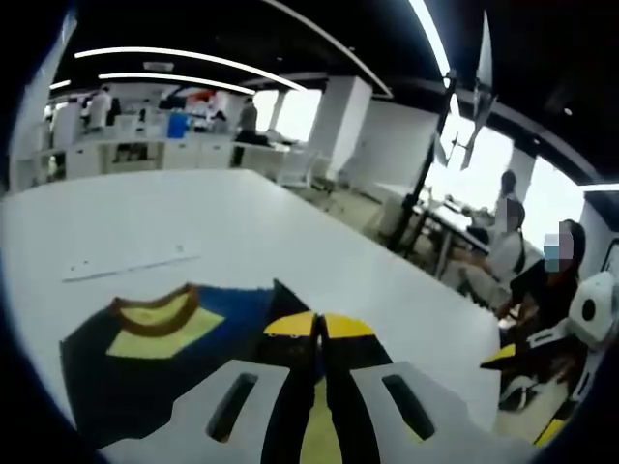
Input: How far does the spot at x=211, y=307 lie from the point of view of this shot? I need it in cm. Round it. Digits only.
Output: 23
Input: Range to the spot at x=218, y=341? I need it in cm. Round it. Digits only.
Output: 19
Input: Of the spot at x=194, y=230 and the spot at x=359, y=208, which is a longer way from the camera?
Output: spot at x=359, y=208
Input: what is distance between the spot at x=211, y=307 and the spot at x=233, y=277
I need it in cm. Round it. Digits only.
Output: 8
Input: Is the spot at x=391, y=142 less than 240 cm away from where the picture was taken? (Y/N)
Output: N
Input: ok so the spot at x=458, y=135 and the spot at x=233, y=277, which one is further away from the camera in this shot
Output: spot at x=458, y=135
